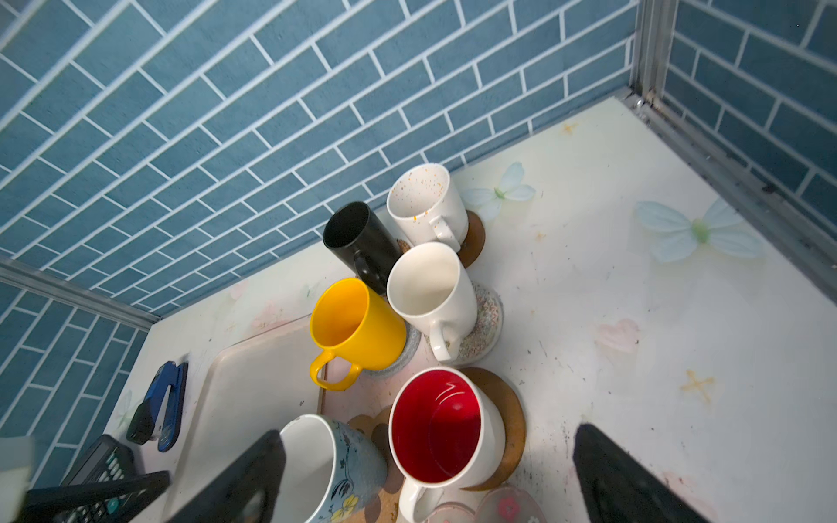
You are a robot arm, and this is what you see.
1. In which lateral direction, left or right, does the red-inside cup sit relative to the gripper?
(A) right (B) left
(A)
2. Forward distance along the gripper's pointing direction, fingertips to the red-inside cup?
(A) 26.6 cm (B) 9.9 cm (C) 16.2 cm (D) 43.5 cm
(C)
